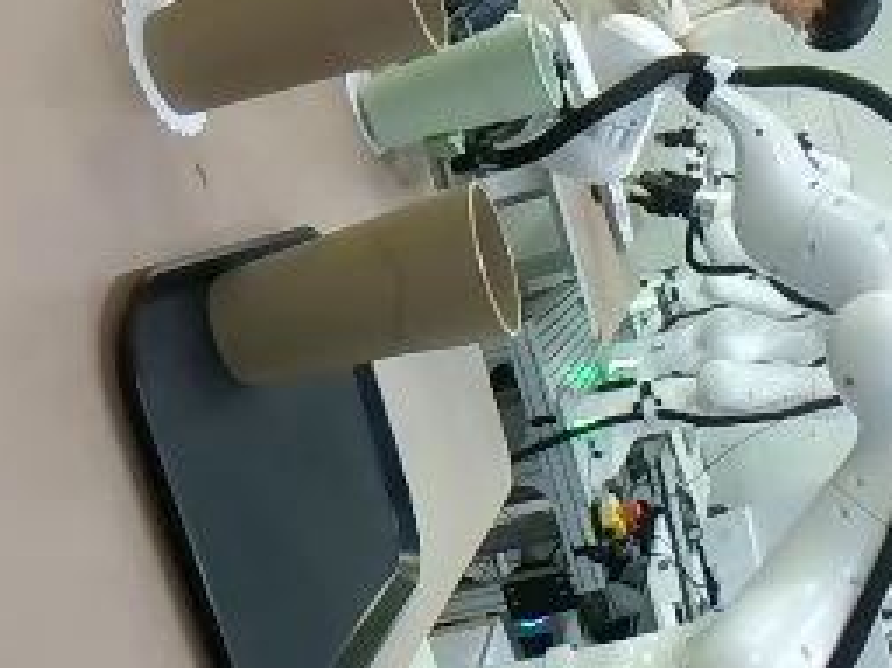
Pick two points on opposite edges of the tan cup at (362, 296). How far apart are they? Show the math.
Real size ≈ 7.0 cm
Edges: (340, 228), (382, 354)
Size in the image = √((382 − 340)² + (354 − 228)²) = 133 px
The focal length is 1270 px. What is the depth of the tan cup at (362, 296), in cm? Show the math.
Distance = focal length × real size ÷ size in the image = 1270 × 7.0 ÷ 133 = 66.8 cm
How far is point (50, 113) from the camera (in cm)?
55.4
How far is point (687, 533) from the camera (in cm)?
311.5
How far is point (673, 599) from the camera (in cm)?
282.0
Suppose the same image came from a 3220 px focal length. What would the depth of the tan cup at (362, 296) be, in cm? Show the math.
Distance = focal length × real size ÷ size in the image = 3220 × 7.0 ÷ 133 = 169.5 cm
